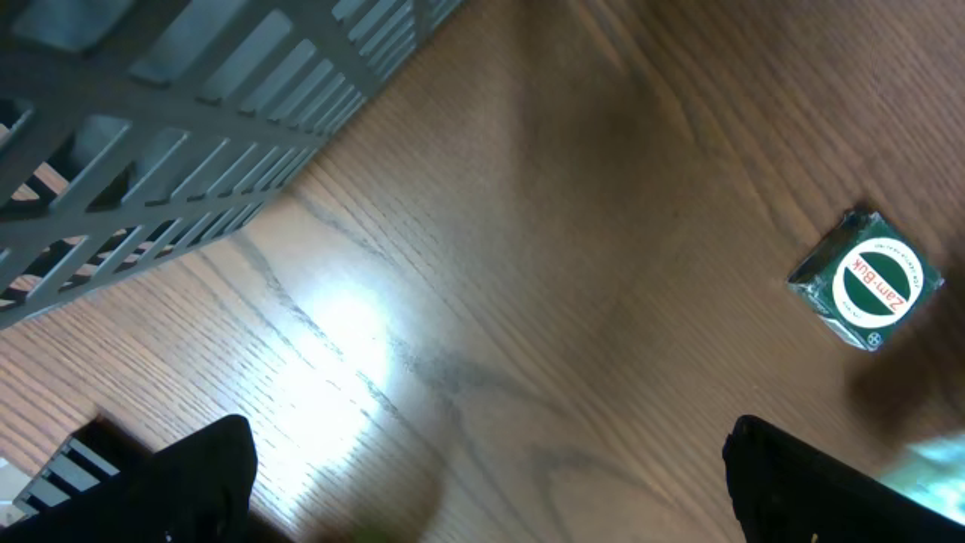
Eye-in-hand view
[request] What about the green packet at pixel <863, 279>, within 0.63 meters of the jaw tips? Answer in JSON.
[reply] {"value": true}
